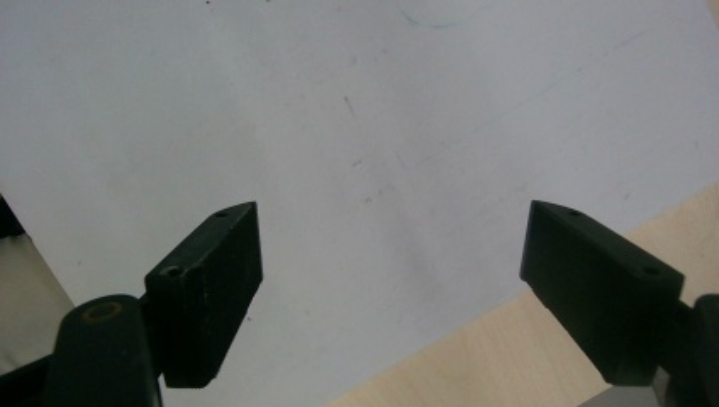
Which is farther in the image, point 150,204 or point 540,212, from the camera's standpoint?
point 150,204

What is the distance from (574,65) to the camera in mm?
261

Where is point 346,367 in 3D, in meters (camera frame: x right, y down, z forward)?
(-0.009, 0.119, 0.267)

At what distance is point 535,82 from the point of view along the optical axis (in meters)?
0.260

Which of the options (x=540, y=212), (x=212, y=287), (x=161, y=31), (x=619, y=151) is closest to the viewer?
(x=212, y=287)

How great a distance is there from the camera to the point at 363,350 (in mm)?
266

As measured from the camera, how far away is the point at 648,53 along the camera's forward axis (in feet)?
0.862

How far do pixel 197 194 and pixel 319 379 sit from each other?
158mm

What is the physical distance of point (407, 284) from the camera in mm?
265

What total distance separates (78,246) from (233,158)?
12.3 centimetres

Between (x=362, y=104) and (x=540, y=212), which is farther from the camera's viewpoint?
(x=362, y=104)

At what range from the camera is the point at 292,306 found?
0.262 m

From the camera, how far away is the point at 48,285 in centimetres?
31.8

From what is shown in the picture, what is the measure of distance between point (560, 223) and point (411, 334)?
0.203 m

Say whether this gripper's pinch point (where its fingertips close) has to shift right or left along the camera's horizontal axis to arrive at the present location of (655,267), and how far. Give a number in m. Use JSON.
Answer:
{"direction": "right", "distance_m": 0.046}

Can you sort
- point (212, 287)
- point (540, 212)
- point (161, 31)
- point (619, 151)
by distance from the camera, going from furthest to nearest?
1. point (619, 151)
2. point (161, 31)
3. point (540, 212)
4. point (212, 287)

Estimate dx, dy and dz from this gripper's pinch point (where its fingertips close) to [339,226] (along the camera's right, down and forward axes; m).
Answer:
(-0.022, 0.010, 0.147)

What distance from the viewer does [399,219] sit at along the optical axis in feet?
0.858

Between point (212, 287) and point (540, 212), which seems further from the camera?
point (540, 212)

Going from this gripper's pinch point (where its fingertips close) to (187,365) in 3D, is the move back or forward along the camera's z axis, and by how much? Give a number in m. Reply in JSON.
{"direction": "back", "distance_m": 0.041}

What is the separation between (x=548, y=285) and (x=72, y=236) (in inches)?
11.52

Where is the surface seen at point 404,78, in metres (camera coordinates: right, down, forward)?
(0.032, -0.086, 0.256)

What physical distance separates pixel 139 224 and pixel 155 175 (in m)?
0.036

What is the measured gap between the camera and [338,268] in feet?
0.859

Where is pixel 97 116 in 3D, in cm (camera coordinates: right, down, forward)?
(-17.7, -5.9, 24.8)

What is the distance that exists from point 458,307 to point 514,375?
7.6cm

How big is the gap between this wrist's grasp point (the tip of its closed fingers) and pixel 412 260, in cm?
15.8
